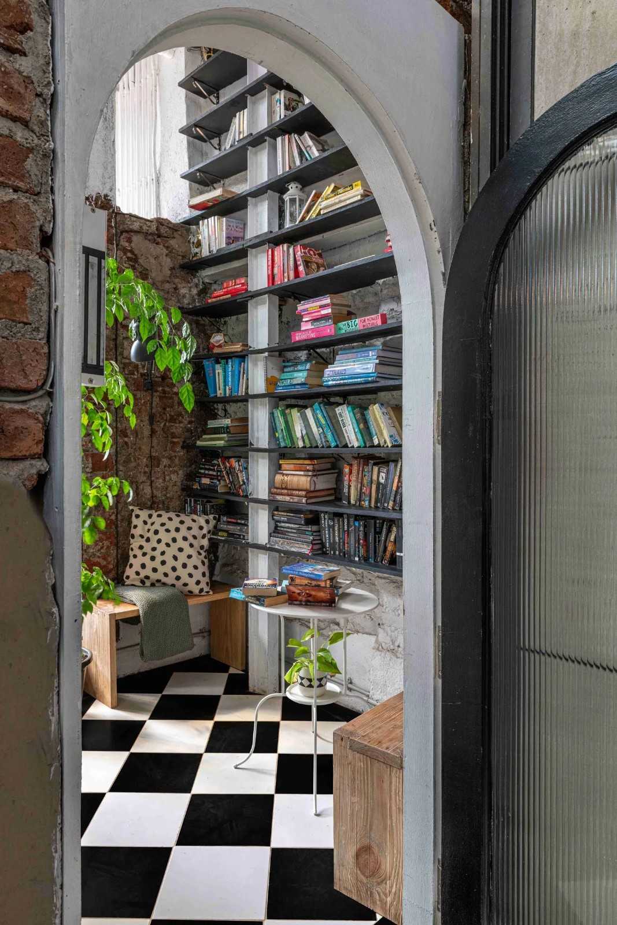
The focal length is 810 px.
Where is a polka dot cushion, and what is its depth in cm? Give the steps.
Location: (169, 550)
Endpoints: (130, 534), (207, 566)
Size in pixels = sqrt((207 - 130)**2 + (566 - 534)**2) = 83 px
True size ~ 45.0 cm
Depth = focal length * true size / size in pixels = 810 * 45.0 / 83 = 439.2 cm
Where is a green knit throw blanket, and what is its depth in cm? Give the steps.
Location: (160, 620)
Endpoints: (139, 585), (177, 654)
Size in pixels = sqrt((177 - 139)**2 + (654 - 585)**2) = 79 px
True size ~ 39.8 cm
Depth = focal length * true size / size in pixels = 810 * 39.8 / 79 = 408.1 cm
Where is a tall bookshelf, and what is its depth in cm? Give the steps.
Location: (268, 297)
Endpoints: (258, 66), (272, 676)
Size in pixels = sqrt((272 - 258)**2 + (676 - 66)**2) = 610 px
True size ~ 319.4 cm
Depth = focal length * true size / size in pixels = 810 * 319.4 / 610 = 424.1 cm
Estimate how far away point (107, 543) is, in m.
4.425
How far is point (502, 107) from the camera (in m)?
2.372
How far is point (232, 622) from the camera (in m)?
4.557
